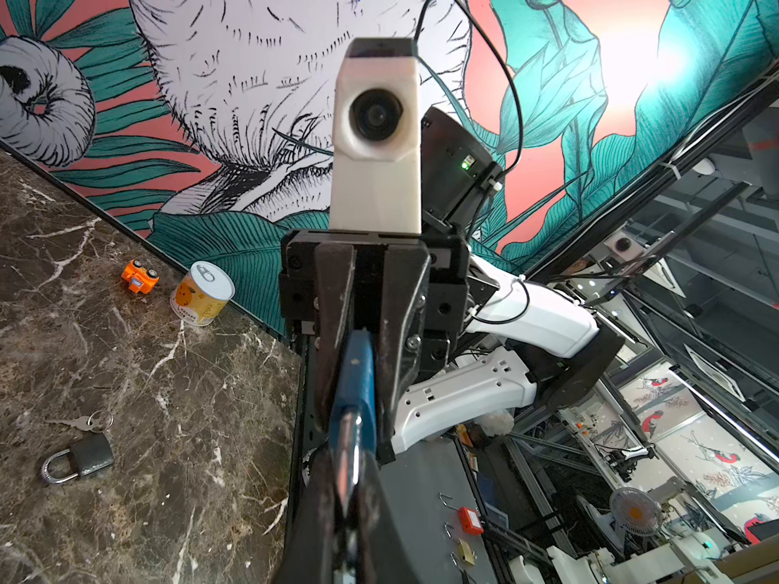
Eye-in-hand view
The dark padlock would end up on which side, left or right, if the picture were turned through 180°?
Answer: Right.
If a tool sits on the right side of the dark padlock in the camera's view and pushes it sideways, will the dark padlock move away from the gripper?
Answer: Yes.
